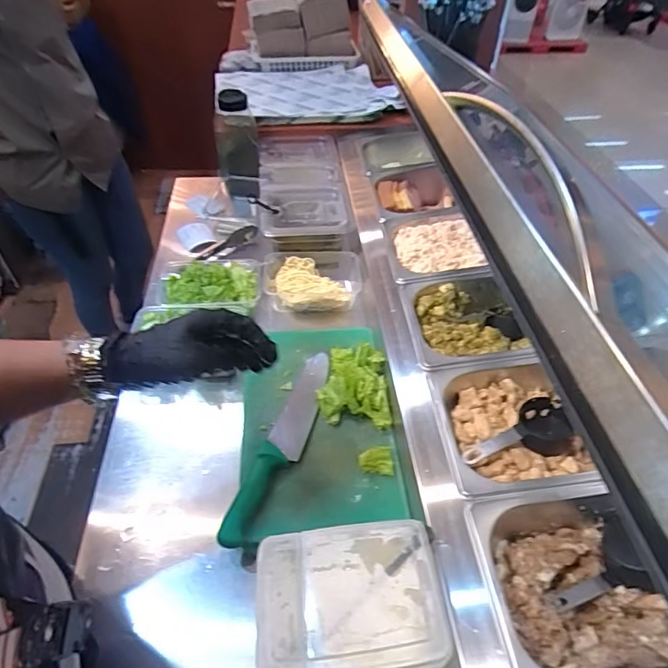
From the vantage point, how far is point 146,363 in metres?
0.42

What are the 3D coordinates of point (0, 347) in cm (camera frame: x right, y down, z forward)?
(-28.1, 1.1, 40.6)

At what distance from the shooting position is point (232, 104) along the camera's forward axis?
1063 mm

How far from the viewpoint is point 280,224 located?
912 mm

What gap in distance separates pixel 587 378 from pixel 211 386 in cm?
56.7

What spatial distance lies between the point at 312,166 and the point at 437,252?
41.0cm

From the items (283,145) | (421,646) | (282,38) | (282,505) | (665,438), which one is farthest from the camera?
(282,38)

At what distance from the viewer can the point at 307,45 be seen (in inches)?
53.53

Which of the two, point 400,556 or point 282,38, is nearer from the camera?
point 400,556

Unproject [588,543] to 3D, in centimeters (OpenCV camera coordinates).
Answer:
(26.9, 22.2, 51.0)

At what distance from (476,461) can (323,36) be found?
1.31 m

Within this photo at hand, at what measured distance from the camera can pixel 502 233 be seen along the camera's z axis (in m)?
0.40

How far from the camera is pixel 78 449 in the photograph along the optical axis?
1.56 m

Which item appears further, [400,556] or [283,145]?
[283,145]

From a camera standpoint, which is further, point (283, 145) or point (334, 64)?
point (334, 64)

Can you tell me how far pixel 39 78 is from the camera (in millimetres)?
1089

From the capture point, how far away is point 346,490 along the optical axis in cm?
58.8

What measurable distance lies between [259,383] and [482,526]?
1.180 ft

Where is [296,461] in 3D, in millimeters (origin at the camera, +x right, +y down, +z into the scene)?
(-48, 161, 607)

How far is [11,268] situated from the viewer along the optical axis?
2.12 meters

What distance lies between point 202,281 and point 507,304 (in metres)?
0.51

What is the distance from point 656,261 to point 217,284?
1592 mm

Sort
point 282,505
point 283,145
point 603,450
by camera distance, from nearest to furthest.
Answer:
point 603,450 → point 282,505 → point 283,145
